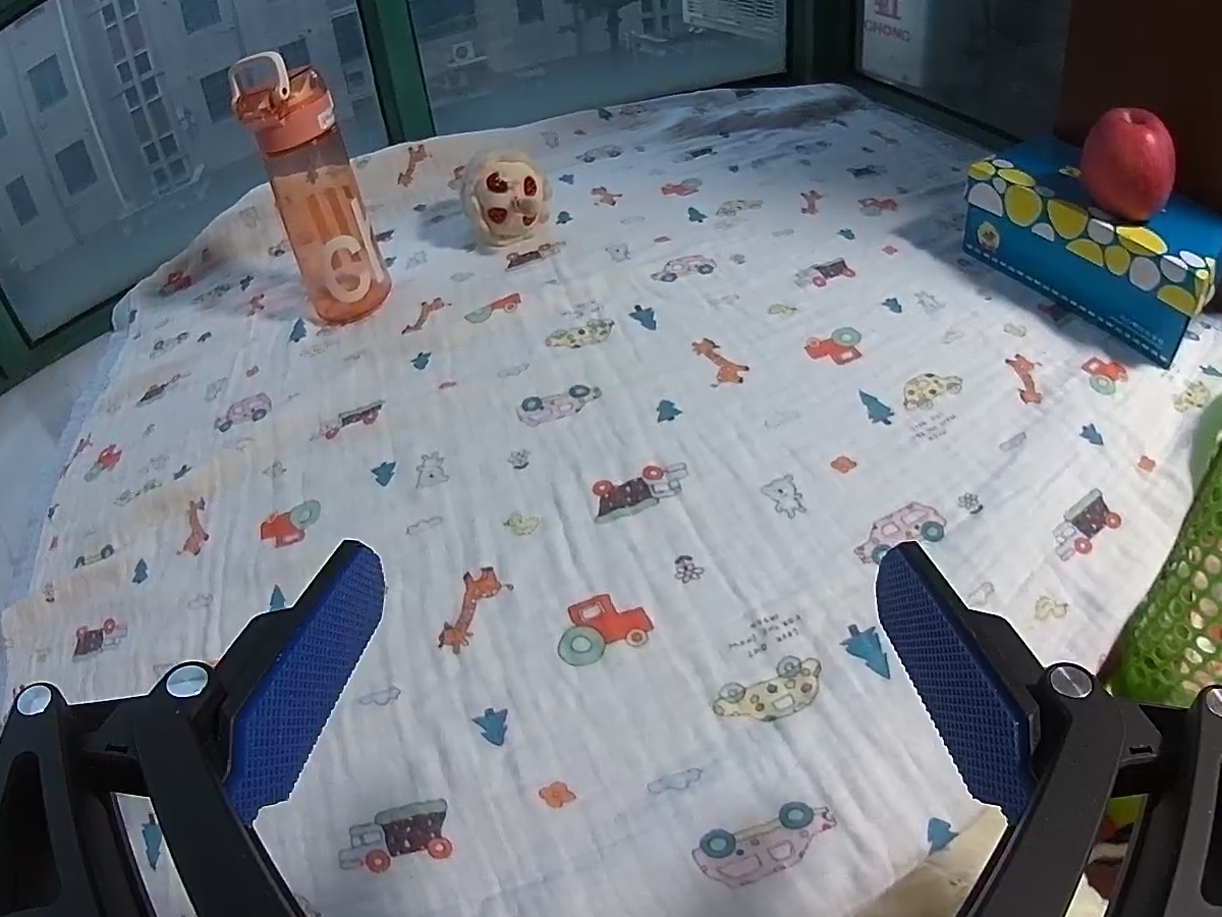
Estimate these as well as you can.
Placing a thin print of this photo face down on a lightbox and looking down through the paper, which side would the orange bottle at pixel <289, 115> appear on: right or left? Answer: Right
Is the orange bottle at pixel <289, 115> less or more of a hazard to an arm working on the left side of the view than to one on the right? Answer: More
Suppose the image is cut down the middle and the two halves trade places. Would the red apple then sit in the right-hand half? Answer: No
